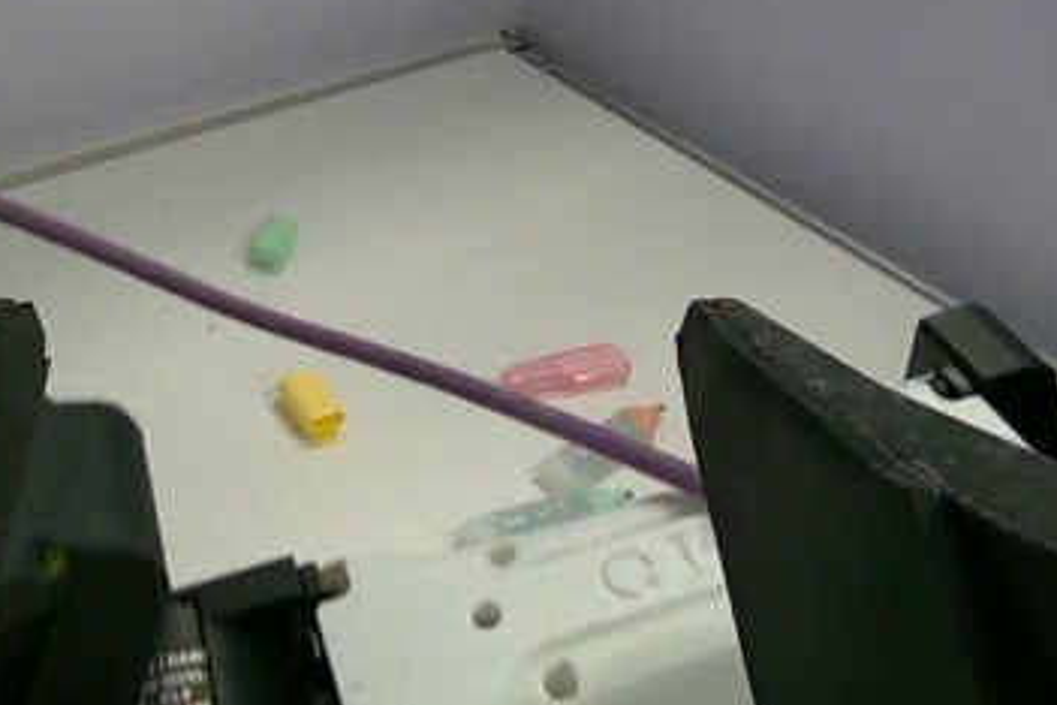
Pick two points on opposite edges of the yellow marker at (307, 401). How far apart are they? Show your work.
Actual span ≈ 4.2 cm
Endpoints: (290, 377), (334, 438)
Span in pixels = sqrt((334 - 290)^2 + (438 - 377)^2) = 75 px
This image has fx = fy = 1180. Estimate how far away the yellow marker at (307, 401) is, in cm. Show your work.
Distance from the camera = focal length * actual span / span in pixels = 1180 * 4.2 / 75 = 66.1 cm
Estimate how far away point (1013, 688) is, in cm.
6.9
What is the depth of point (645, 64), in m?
1.080
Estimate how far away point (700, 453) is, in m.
0.143
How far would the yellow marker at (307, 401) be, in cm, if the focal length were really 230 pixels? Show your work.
Distance from the camera = focal length * actual span / span in pixels = 230 * 4.2 / 75 = 12.9 cm
